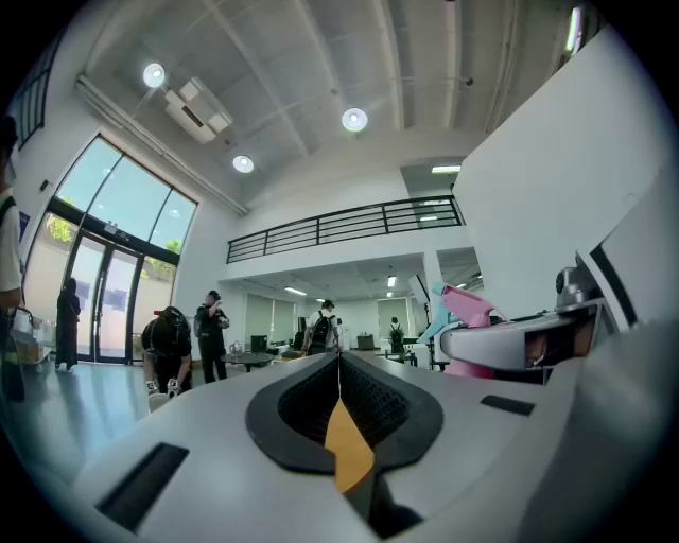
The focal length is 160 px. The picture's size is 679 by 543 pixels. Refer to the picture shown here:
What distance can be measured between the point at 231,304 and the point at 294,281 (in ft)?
5.622

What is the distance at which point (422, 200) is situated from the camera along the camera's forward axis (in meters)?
2.452

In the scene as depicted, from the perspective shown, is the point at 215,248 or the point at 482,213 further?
the point at 215,248

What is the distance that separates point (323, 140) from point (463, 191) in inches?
125.96

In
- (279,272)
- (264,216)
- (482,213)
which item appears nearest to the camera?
(482,213)

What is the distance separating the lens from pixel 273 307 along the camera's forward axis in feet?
16.698

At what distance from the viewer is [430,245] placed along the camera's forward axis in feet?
7.047

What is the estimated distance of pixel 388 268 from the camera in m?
3.225

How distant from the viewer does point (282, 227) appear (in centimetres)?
314.6

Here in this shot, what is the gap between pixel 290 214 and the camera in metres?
3.300

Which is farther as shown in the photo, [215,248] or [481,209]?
[215,248]

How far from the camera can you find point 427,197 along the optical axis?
2.427 m

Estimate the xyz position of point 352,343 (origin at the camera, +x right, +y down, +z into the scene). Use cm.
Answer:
(53.7, 269.0, 616.3)

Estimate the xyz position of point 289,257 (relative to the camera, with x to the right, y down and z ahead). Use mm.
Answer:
(-901, -346, 2785)

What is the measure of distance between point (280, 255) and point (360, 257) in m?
1.474

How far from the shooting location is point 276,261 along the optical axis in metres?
2.850

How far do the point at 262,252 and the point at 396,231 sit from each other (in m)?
2.682

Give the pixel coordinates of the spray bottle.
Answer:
(467,305)
